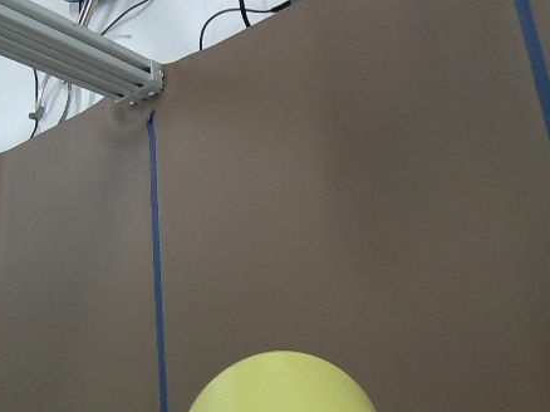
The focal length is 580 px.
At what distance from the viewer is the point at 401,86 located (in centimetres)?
49.0

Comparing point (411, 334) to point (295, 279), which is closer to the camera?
point (411, 334)

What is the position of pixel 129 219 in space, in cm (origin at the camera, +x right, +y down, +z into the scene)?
(-16.6, 1.5, 65.7)

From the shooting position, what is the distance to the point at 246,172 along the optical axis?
570mm

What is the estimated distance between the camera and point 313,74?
1.782ft

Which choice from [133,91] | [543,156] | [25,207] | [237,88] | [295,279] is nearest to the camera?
[543,156]

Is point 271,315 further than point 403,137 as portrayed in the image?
Yes

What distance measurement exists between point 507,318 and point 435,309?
5.1cm

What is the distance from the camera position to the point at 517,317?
0.41 meters

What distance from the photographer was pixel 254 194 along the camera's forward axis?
56.0 cm

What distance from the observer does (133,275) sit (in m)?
0.64

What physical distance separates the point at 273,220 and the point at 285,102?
0.12m

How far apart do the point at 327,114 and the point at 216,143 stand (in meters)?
0.13

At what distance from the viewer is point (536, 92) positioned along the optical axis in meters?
0.43

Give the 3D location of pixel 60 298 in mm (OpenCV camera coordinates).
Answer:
(-262, 113, 706)

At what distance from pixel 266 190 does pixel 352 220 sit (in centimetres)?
9.6

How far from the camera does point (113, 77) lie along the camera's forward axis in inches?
24.18

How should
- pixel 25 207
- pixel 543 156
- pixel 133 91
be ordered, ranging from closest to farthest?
pixel 543 156
pixel 133 91
pixel 25 207

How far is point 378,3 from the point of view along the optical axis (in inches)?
20.27

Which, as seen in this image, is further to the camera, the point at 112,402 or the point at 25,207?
the point at 25,207

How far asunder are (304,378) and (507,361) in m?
0.29

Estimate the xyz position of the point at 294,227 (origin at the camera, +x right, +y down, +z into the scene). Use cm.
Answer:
(1.7, 2.0, 52.8)

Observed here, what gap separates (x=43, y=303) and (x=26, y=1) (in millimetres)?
381
